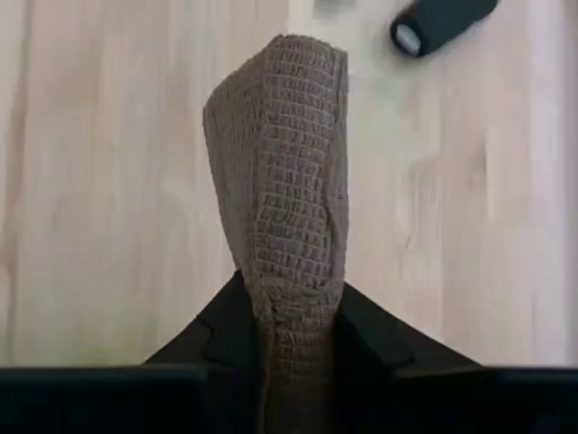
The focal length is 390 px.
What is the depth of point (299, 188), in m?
0.077
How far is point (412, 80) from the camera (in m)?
0.321
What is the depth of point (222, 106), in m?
0.091
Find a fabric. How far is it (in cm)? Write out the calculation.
Pixel: (275, 109)
Endpoints: (225, 235), (346, 235)
Span in pixels = 346 - 225 = 121 px
Physical span ≈ 2.6 cm
Distance from the camera = focal length × physical span / span in pixels = 390 × 2.6 / 121 = 8.4 cm
